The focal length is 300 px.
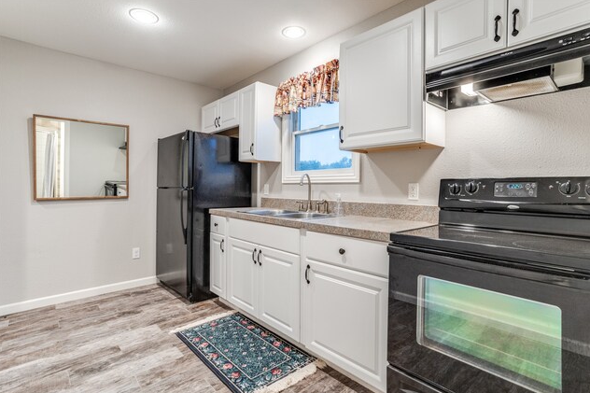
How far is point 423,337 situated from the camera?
1289mm

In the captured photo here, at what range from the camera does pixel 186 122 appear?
3.77 metres

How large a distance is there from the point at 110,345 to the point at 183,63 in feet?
8.76

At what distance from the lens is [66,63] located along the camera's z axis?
9.75 ft

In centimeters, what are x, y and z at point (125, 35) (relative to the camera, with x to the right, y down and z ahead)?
(-146, -138, 261)

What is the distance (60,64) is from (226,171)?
6.15 ft

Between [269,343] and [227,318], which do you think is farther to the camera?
[227,318]

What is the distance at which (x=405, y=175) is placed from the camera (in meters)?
2.07

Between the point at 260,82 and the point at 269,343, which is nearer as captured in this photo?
the point at 269,343

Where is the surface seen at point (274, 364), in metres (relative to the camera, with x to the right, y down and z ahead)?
(-0.13, 1.06, 1.92)

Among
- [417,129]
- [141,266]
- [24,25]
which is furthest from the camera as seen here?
[141,266]

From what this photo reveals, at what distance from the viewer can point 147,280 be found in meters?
3.52

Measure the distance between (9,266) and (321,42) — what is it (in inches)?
136

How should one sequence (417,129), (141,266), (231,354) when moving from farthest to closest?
1. (141,266)
2. (231,354)
3. (417,129)

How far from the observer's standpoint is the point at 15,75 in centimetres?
271

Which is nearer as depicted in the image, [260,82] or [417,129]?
[417,129]

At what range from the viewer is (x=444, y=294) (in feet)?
4.07

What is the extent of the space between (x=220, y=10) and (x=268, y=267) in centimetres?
192

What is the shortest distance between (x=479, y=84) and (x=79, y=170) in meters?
3.43

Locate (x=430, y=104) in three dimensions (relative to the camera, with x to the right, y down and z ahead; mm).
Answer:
(763, -519, 1708)

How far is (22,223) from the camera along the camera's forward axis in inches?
109

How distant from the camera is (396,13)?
2150 millimetres

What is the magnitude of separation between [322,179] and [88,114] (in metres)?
2.49
